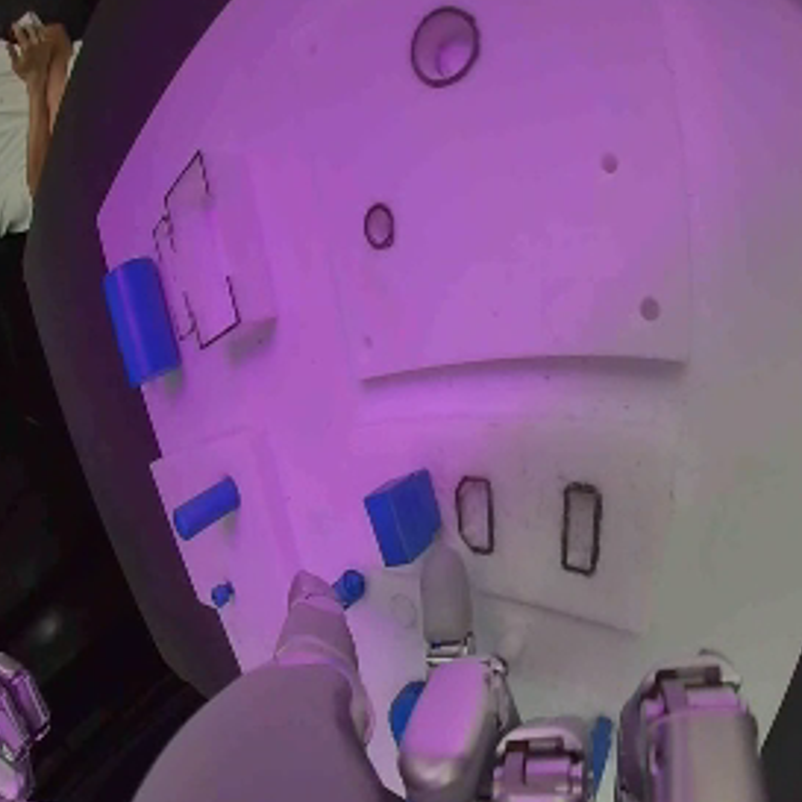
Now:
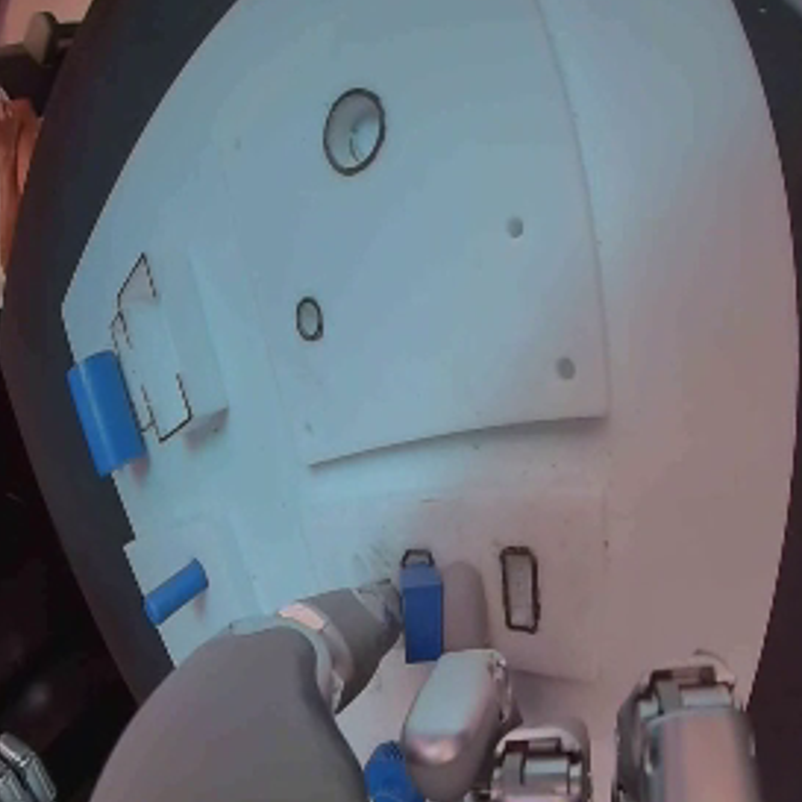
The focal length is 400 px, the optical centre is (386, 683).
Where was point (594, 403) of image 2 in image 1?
[675, 349]
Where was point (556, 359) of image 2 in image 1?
[641, 299]
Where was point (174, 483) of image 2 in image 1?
[212, 395]
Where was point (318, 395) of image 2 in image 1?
[382, 306]
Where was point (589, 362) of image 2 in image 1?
[674, 307]
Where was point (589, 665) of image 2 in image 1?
[642, 618]
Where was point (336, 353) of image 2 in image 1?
[405, 264]
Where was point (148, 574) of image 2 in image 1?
[175, 491]
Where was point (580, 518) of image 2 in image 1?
[650, 463]
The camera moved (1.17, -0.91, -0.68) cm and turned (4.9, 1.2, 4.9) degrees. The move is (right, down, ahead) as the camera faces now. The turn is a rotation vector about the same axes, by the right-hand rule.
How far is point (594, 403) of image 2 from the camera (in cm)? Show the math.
Same point in image 1: (675, 349)
Lens distortion: too large to triangulate
Depth by eye ≈ 8.4 cm
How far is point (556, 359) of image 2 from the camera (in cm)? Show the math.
Same point in image 1: (641, 299)
Lens distortion: too large to triangulate
Depth by eye ≈ 8.3 cm
